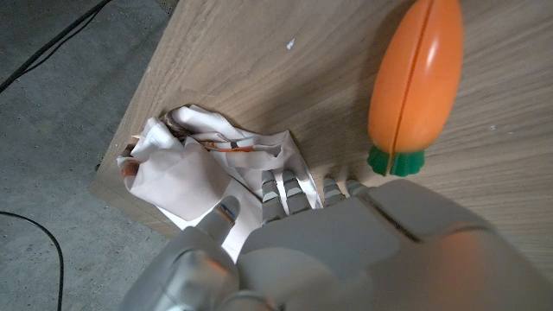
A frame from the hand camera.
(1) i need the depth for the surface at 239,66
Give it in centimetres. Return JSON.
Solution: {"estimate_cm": 15.1}
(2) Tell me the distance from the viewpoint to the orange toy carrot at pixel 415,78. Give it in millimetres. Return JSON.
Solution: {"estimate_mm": 89}
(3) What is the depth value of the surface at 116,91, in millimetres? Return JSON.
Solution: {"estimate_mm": 818}
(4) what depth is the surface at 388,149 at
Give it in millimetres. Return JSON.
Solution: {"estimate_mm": 118}
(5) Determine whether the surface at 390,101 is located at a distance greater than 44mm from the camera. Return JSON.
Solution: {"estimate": true}
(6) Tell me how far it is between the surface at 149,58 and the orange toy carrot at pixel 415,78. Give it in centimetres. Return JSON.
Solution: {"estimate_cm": 114.9}
